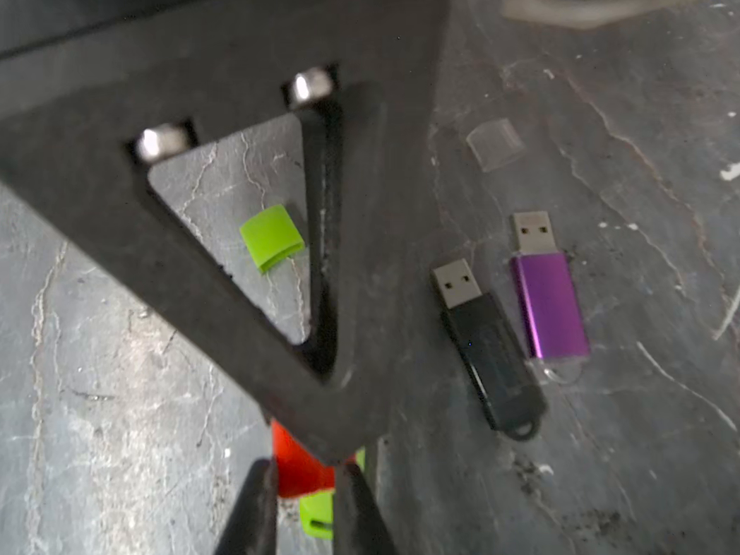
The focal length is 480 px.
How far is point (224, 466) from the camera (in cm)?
14.9
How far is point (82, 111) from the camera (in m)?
0.056
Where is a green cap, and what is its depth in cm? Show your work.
Pixel: (268, 232)
Edges: (248, 251), (293, 223)
Size in the image = sqrt((293 - 248)^2 + (251 - 223)^2) = 53 px
Real size: about 1.8 cm
Distance = focal length * real size / size in the image = 480 * 1.8 / 53 = 16.3 cm
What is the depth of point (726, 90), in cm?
18.2
